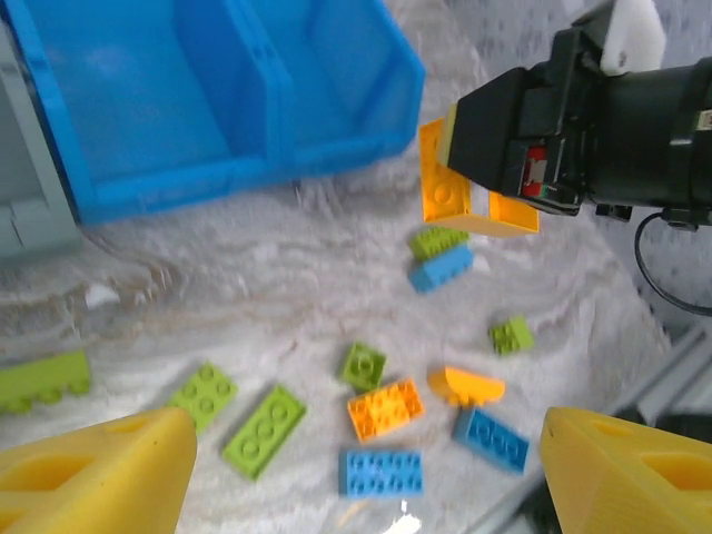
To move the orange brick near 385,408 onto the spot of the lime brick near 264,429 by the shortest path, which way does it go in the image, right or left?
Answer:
left
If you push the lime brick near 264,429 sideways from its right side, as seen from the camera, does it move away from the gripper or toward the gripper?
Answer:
away from the gripper
